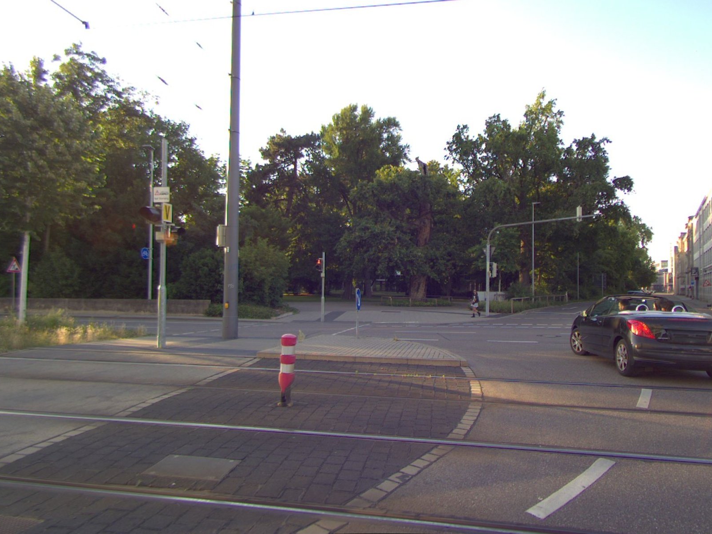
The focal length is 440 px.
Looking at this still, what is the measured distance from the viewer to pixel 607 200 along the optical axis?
41.2 m

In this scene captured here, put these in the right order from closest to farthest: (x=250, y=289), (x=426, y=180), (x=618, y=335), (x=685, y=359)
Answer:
1. (x=685, y=359)
2. (x=618, y=335)
3. (x=250, y=289)
4. (x=426, y=180)

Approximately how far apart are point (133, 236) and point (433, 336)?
2092 cm

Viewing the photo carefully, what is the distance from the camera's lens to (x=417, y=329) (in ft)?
51.0

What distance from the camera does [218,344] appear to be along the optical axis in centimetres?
1021

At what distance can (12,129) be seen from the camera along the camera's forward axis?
12.6 meters

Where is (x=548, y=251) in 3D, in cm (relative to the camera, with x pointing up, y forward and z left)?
(155, 4319, -1957)

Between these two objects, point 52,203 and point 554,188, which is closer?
point 52,203

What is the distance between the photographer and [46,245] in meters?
29.6

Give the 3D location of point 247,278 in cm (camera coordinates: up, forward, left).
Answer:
(-64, 2572, 619)

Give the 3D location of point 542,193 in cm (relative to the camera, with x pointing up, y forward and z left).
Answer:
(679, 4089, -1783)

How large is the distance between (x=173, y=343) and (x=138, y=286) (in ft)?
61.2

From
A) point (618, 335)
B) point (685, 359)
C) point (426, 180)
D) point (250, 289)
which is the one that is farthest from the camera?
point (426, 180)

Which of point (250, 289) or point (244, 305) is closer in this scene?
point (244, 305)

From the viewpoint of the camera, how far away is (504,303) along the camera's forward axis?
28.4 meters

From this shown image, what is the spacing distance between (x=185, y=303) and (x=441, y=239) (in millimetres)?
23299

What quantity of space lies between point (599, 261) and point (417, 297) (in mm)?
34731

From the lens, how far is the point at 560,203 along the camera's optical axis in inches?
1564

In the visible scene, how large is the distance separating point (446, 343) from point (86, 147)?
39.8ft

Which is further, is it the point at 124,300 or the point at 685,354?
the point at 124,300

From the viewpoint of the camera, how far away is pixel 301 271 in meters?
65.6

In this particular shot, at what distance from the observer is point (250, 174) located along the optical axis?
174ft

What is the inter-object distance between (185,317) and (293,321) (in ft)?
19.2
